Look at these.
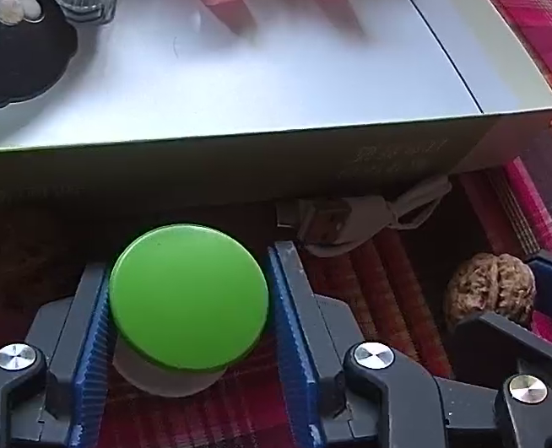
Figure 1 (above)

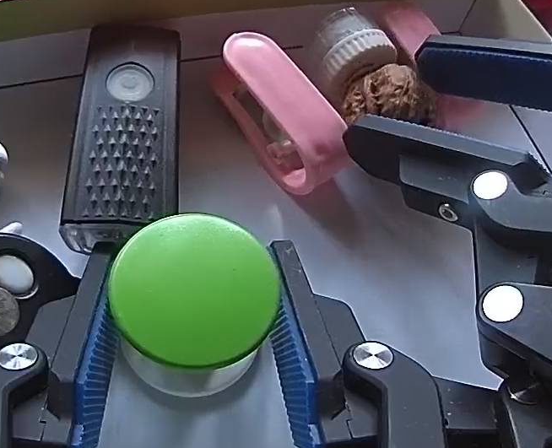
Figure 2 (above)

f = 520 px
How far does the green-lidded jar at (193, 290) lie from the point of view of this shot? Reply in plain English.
99 millimetres, roughly.
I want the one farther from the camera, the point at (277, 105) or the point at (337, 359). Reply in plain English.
The point at (277, 105), it's more distant.
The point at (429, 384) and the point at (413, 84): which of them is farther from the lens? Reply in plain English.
That's the point at (413, 84).
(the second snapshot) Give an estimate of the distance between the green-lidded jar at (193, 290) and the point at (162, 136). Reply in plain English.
Somewhere around 44 millimetres.
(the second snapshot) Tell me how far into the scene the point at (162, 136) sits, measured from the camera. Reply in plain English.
Close to 124 millimetres.
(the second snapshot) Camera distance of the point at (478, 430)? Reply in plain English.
That's 75 millimetres.
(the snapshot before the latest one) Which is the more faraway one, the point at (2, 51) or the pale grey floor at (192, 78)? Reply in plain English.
The pale grey floor at (192, 78) sits farther back.
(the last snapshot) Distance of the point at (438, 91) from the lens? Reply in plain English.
Estimated at 149 millimetres.
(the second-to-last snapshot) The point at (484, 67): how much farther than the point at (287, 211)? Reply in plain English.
My estimate is 46 millimetres.
